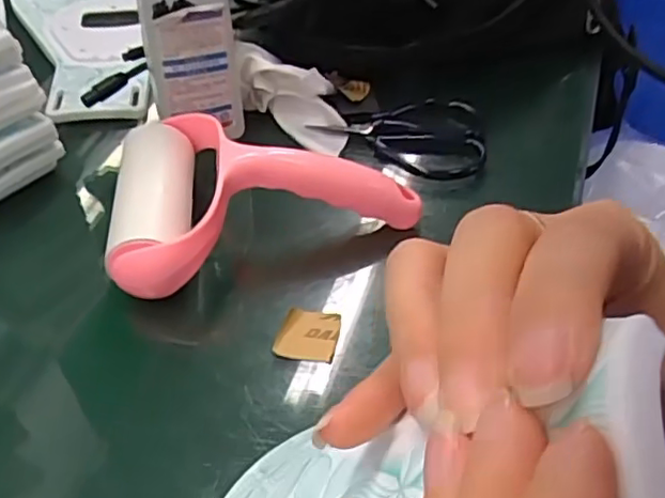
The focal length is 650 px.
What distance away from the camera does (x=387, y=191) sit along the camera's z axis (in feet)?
1.280

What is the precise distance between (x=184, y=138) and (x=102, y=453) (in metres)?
0.917

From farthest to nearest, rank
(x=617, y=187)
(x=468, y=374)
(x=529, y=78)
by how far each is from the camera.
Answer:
(x=617, y=187)
(x=529, y=78)
(x=468, y=374)

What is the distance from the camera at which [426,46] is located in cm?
48.7

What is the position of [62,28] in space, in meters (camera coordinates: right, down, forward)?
(-0.221, -0.177, 0.554)

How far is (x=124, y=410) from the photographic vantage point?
1125 mm

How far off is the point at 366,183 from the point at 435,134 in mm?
102

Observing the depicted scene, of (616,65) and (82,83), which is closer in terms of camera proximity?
(82,83)

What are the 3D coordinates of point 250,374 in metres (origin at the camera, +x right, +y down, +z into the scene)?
(-0.148, 0.228, 1.157)

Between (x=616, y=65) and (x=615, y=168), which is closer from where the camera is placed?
(x=616, y=65)

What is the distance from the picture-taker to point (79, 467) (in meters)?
1.130

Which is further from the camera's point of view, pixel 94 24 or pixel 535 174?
pixel 94 24

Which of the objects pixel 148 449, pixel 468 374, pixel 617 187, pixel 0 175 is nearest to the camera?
pixel 468 374

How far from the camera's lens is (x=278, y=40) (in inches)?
18.69

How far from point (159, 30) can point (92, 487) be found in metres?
0.997

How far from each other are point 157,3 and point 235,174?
11.1 cm

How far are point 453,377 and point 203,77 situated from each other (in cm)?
34.3

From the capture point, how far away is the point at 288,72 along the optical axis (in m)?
0.451

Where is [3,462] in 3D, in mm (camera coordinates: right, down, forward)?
(-221, 143, 416)

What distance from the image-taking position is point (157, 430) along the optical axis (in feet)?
3.799

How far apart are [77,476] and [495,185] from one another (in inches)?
39.43

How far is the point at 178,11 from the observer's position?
38.8 cm

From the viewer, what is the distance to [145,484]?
1173 millimetres
